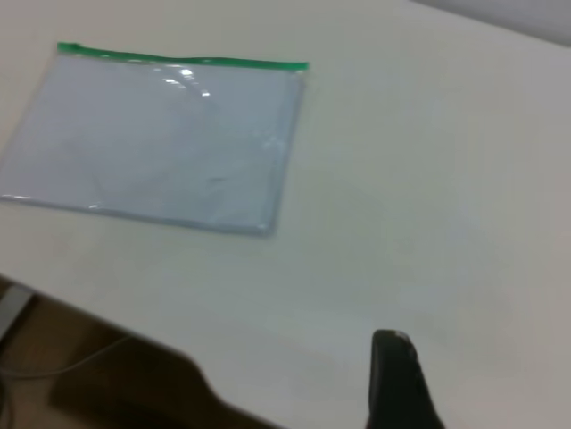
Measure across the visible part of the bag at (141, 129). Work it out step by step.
Physical size: about 30.8 cm
Opposite edges: (25, 113), (289, 151)
Apparent size = sqrt((289 - 25)^2 + (151 - 113)^2) = 267 px
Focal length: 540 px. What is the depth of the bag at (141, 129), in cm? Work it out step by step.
Depth = focal length * physical size / apparent size = 540 * 30.8 / 267 = 62.3 cm
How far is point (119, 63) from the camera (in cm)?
67.0
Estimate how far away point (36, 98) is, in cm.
64.2
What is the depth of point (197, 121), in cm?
63.1
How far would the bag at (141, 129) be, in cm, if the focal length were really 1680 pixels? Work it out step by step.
Depth = focal length * physical size / apparent size = 1680 * 30.8 / 267 = 193.8 cm
